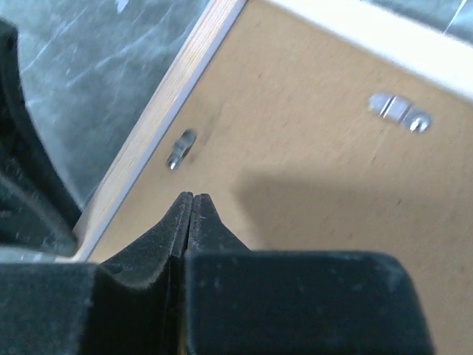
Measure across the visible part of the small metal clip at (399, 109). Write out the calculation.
Physical size ≈ 2.4 cm
Opposite edges: (371, 96), (430, 125)
Size in the image = sqrt((430 - 371)^2 + (125 - 96)^2) = 66 px
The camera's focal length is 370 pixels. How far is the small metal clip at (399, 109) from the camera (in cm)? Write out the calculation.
Distance = focal length * physical size / size in the image = 370 * 2.4 / 66 = 13.5 cm
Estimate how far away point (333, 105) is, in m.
0.152
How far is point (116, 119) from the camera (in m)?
0.232
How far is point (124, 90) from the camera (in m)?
0.232
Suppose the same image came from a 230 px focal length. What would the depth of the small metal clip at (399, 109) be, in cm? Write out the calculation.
Distance = focal length * physical size / size in the image = 230 * 2.4 / 66 = 8.4 cm
